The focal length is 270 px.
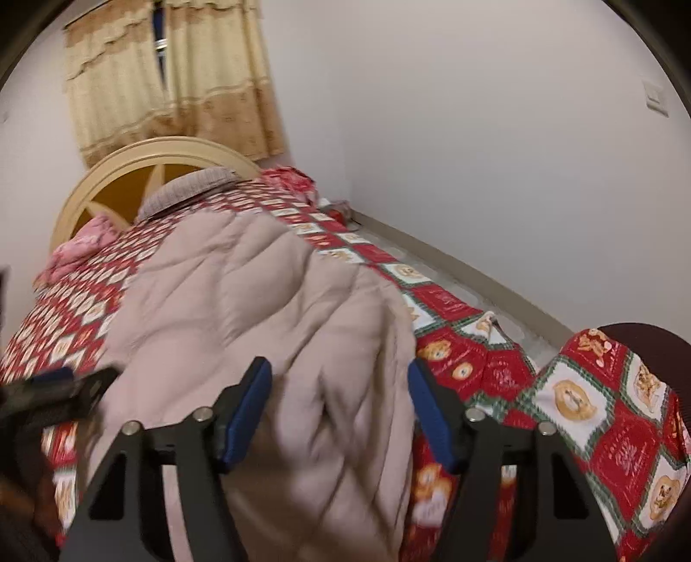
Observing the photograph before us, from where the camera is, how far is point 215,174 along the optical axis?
1.262 metres

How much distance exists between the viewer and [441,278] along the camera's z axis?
1.417 metres

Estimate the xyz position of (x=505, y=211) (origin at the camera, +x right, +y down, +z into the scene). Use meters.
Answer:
(0.688, -0.335, 0.883)

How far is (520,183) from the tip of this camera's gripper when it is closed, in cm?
103.6

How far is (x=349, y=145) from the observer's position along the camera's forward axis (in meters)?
1.715

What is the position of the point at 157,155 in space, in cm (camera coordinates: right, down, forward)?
(-119.7, -91.6, 127.0)

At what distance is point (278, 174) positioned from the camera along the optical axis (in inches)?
61.82

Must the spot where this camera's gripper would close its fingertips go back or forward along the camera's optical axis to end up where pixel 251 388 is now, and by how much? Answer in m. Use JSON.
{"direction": "back", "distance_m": 0.040}

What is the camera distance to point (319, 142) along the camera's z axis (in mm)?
1759

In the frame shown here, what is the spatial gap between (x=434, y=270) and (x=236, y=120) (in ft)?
5.407

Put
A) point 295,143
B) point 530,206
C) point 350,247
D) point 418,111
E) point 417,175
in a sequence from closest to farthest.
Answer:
point 350,247 → point 530,206 → point 418,111 → point 417,175 → point 295,143

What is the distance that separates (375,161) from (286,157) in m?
0.668

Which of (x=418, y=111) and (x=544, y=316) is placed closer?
(x=544, y=316)

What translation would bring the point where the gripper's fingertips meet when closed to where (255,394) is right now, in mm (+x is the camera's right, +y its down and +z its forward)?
(-32, 1, -39)

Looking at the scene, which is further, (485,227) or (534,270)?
(485,227)

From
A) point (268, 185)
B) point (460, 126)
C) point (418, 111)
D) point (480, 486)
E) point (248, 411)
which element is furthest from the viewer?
point (268, 185)

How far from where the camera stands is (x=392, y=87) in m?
1.060

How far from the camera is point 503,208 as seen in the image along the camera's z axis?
34.93 inches

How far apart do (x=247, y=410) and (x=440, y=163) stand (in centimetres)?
131.7

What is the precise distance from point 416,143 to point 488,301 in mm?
890

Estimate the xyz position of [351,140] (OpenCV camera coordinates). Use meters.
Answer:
(0.101, -1.090, 1.655)

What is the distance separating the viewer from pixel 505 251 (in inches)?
38.37

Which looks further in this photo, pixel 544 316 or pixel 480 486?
pixel 544 316

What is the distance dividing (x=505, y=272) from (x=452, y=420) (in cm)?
119.5

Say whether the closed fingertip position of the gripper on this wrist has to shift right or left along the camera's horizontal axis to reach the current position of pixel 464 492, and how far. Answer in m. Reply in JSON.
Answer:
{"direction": "right", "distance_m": 0.028}

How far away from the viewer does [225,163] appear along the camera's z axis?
1512 millimetres

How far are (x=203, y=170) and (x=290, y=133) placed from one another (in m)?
0.732
